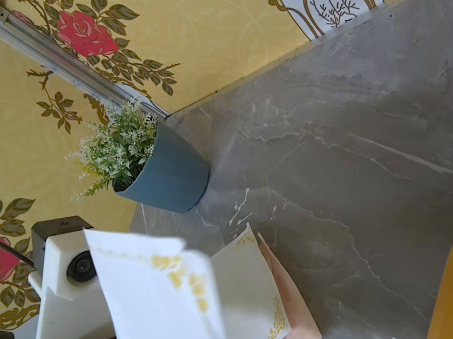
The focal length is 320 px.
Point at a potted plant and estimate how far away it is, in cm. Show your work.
Pixel: (137, 157)
Opposite edges: (93, 135), (188, 209)
Size in pixels = √((188 - 93)² + (209 - 135)²) = 120 px
Real size ≈ 18.3 cm
Depth = focal length × real size / size in pixels = 320 × 18.3 / 120 = 48.8 cm
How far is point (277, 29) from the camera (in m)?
0.532
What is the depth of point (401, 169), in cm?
33.0
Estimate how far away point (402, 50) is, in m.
0.387
